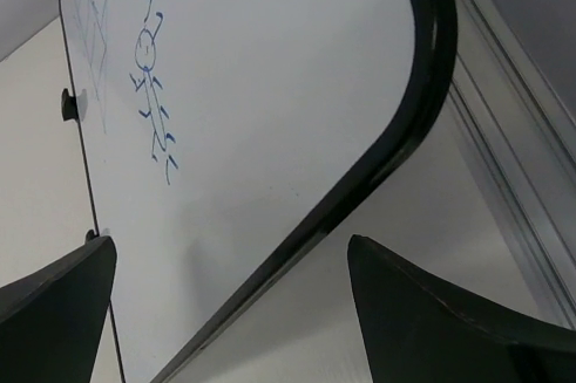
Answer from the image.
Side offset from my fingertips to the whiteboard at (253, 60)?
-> right by 0.3 inches
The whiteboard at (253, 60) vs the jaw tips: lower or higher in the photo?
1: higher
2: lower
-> 1
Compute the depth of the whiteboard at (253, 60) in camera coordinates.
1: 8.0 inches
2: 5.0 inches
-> 2
